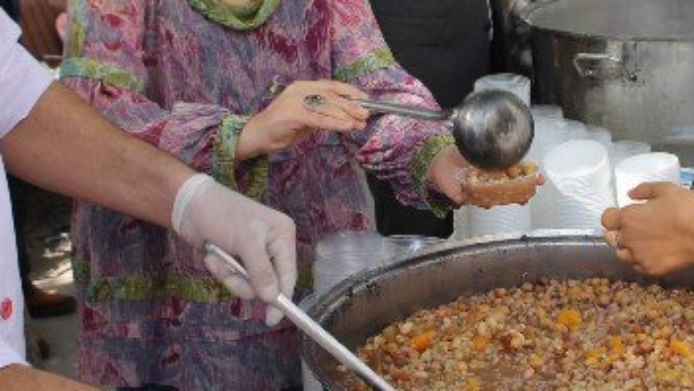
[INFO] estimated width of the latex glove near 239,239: 0.1 metres
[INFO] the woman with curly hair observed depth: 2.6 metres
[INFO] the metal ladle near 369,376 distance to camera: 2.0 metres
